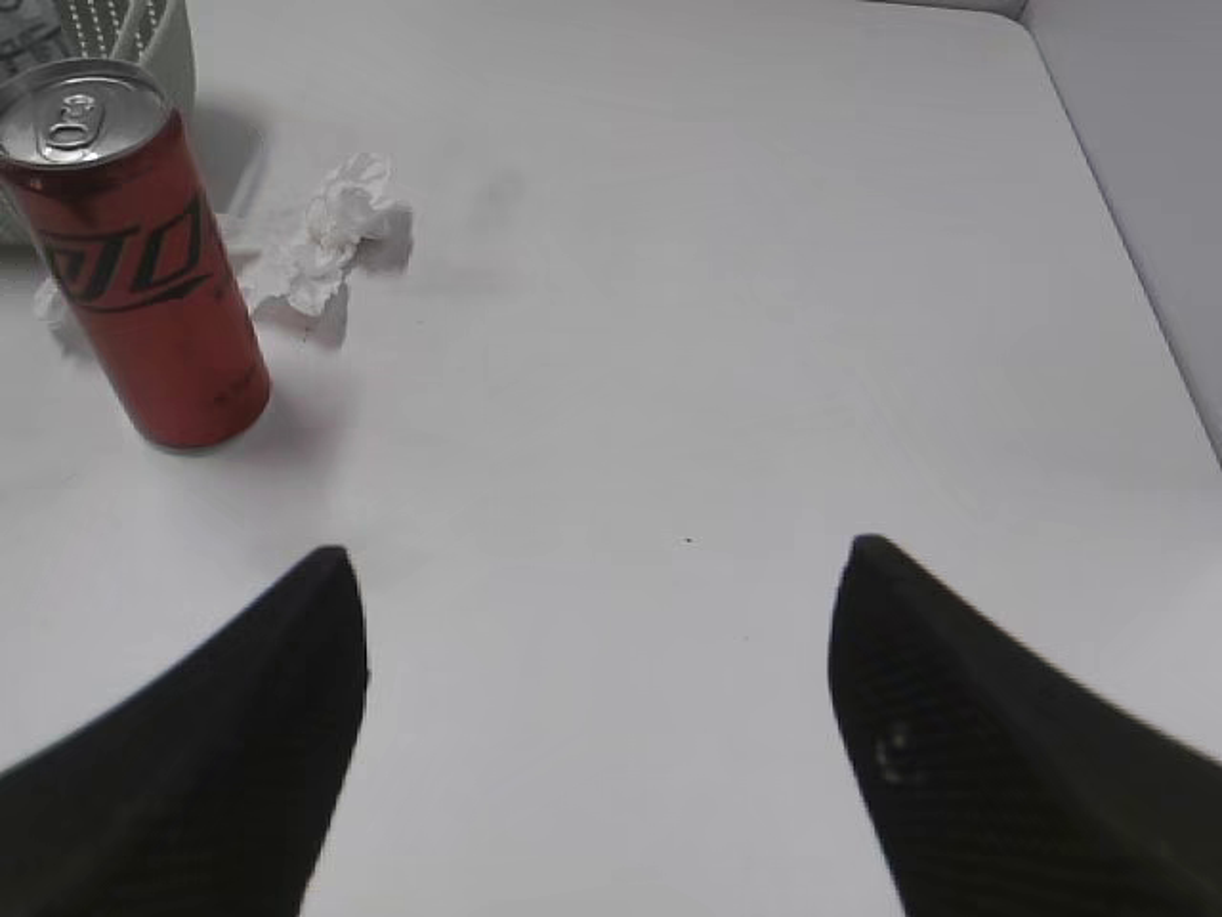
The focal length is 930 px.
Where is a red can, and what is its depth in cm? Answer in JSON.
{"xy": [100, 170], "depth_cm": 27.4}
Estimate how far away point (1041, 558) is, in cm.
37.9
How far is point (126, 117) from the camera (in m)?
0.284
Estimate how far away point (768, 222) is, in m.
0.500
